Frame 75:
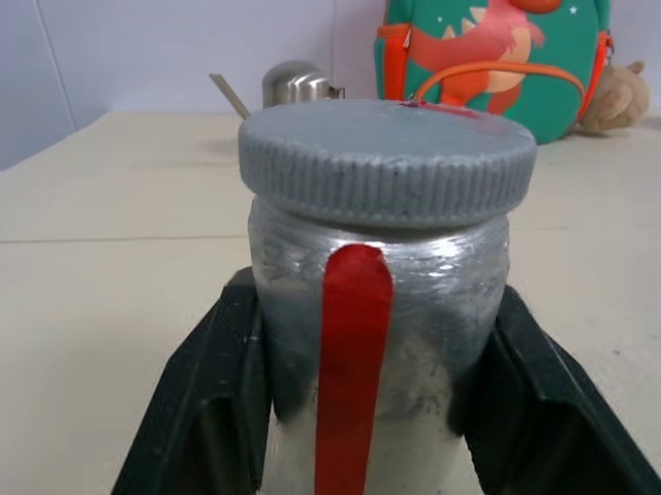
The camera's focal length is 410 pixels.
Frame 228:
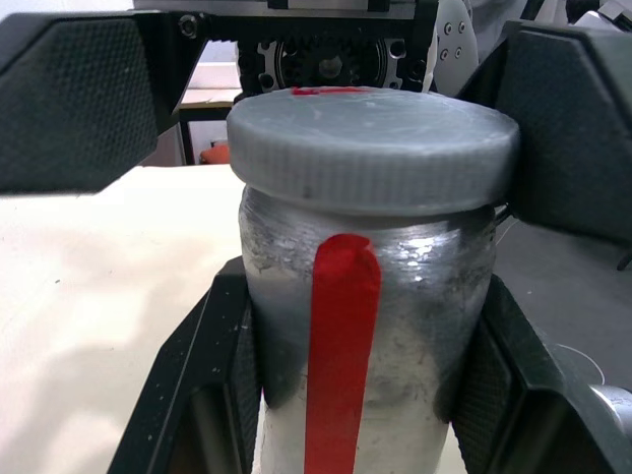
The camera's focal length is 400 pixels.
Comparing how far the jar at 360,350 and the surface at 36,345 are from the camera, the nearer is the jar at 360,350.
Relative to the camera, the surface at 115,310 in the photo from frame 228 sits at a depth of 14 inches.
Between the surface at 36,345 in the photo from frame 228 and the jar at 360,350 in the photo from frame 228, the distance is 14 inches.
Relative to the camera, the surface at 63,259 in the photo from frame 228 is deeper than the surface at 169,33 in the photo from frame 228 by 13 inches.
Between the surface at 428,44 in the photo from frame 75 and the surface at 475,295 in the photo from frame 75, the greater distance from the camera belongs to the surface at 428,44 in the photo from frame 75.
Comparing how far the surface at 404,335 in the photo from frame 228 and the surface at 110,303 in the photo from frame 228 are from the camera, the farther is the surface at 110,303 in the photo from frame 228.
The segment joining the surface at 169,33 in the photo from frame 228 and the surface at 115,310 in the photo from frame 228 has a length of 13 inches.
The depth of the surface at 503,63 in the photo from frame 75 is 17 inches.
